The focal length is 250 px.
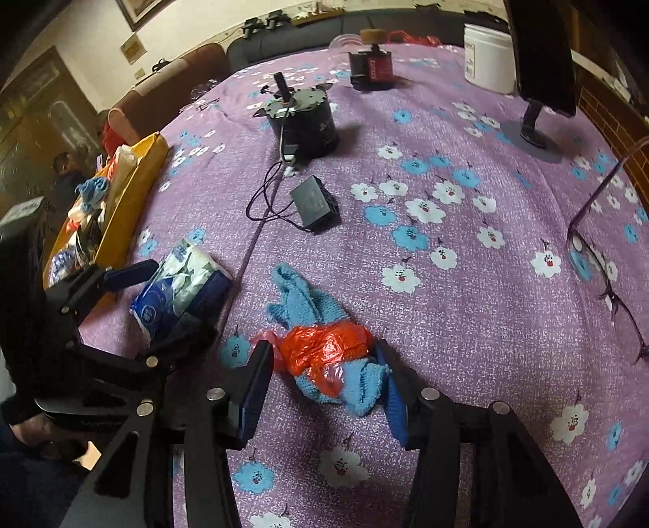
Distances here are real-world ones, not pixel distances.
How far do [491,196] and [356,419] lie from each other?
175mm

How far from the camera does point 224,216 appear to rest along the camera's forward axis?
203 millimetres

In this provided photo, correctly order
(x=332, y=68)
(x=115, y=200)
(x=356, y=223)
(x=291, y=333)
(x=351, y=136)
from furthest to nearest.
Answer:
1. (x=332, y=68)
2. (x=115, y=200)
3. (x=351, y=136)
4. (x=356, y=223)
5. (x=291, y=333)

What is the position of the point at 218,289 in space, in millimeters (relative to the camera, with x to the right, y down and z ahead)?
(-66, 6, 152)

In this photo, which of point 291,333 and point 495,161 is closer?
point 291,333

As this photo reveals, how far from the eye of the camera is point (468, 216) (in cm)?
14.6

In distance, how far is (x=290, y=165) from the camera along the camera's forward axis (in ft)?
0.65

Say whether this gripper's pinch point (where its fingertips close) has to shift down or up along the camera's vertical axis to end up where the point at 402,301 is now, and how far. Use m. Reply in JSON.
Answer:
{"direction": "up", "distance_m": 0.025}

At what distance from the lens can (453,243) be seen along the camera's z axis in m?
0.14

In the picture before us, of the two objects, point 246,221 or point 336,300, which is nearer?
point 336,300

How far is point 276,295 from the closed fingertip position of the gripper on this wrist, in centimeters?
4.6

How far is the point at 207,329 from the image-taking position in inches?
5.61

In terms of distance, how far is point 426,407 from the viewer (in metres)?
0.07

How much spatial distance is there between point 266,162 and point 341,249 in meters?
0.13

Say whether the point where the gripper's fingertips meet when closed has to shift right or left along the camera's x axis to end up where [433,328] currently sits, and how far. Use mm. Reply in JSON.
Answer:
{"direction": "right", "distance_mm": 59}

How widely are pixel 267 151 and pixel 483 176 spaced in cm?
20.7

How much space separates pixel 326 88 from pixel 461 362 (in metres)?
0.24

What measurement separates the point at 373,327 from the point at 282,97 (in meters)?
0.19

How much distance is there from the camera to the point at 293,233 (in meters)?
0.17

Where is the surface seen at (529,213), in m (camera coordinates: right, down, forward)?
(0.150, -0.048, 0.128)

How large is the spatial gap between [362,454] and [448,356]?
0.216ft

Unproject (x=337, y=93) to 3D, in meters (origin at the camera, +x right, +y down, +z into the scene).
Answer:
(0.023, -0.252, 0.267)

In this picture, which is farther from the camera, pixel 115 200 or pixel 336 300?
pixel 115 200

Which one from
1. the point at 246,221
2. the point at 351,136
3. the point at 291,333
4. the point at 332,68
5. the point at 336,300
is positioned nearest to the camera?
the point at 291,333

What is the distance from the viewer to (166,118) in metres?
1.04

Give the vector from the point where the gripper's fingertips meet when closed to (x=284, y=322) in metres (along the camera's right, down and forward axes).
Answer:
(-0.021, -0.013, 0.008)

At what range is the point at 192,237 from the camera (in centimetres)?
20.1
